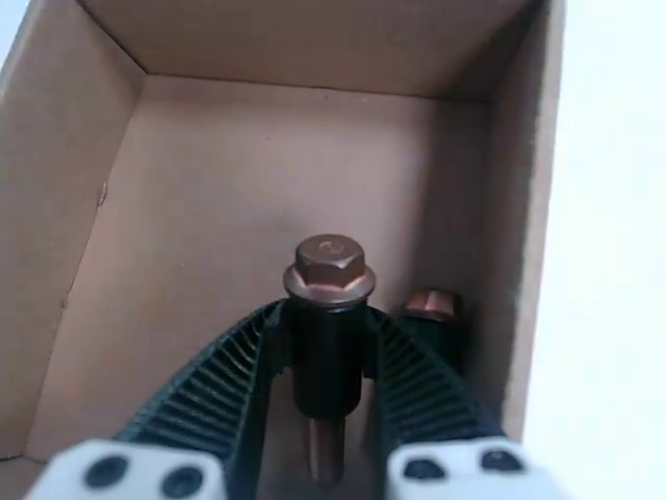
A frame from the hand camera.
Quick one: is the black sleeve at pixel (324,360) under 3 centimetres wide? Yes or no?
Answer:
yes
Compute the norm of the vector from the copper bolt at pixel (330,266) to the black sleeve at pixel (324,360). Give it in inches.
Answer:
roughly 1.0 inches
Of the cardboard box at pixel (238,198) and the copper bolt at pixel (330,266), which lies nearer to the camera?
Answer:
The copper bolt is closer.
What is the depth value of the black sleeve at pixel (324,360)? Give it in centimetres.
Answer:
Estimated at 12.0 centimetres.
